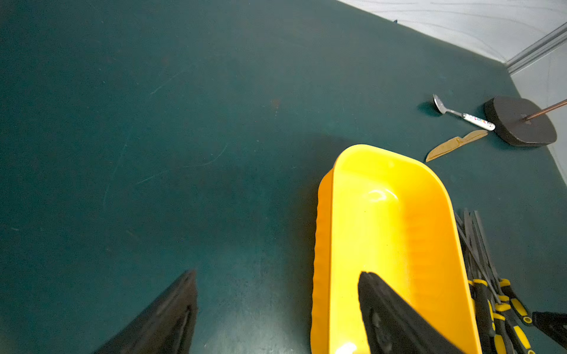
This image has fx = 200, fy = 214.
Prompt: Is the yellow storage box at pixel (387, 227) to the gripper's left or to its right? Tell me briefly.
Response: From what I can see, right.

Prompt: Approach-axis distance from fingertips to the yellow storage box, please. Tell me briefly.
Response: 15.5 cm along the approach axis.

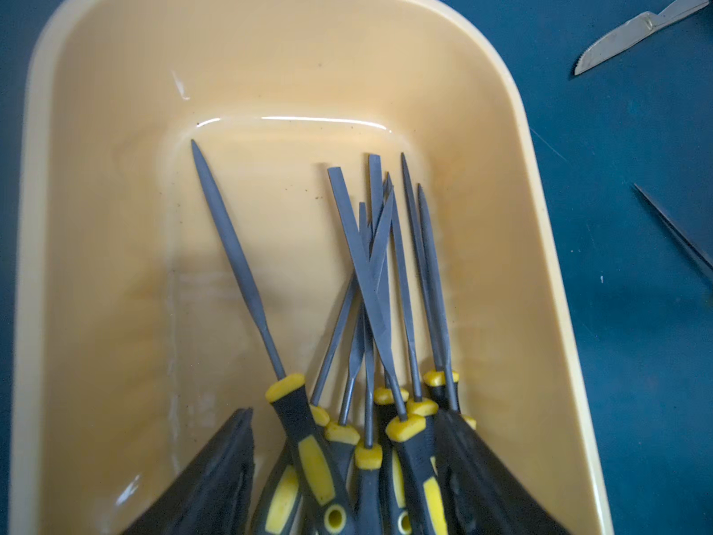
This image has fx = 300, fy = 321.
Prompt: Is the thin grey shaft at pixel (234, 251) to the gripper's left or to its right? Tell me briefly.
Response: From what I can see, left.

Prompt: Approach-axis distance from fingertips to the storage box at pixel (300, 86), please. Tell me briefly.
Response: 10.7 cm along the approach axis.

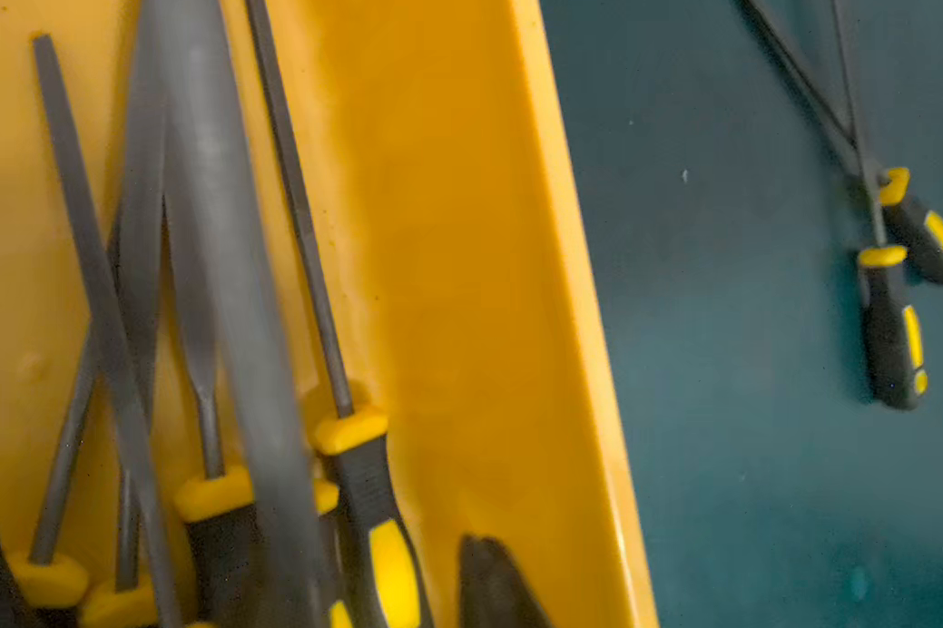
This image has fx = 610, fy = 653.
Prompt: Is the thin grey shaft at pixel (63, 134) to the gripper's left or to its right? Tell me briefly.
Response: From what I can see, left.

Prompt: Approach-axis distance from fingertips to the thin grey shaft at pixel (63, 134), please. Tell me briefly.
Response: 5.1 cm along the approach axis.

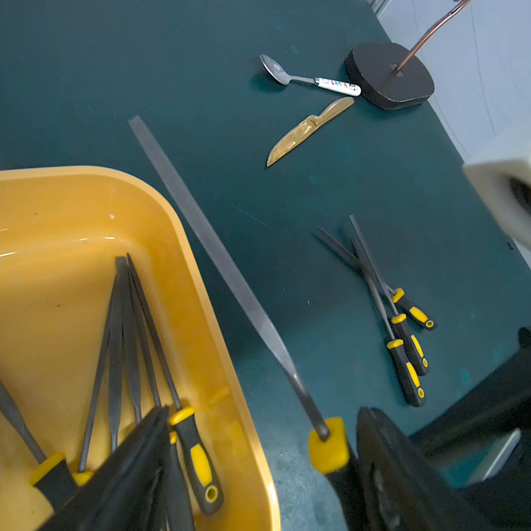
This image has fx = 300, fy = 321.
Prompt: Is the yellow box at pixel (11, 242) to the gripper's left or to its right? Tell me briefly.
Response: From what I can see, left.

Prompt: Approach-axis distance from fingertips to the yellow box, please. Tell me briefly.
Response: 11.5 cm along the approach axis.

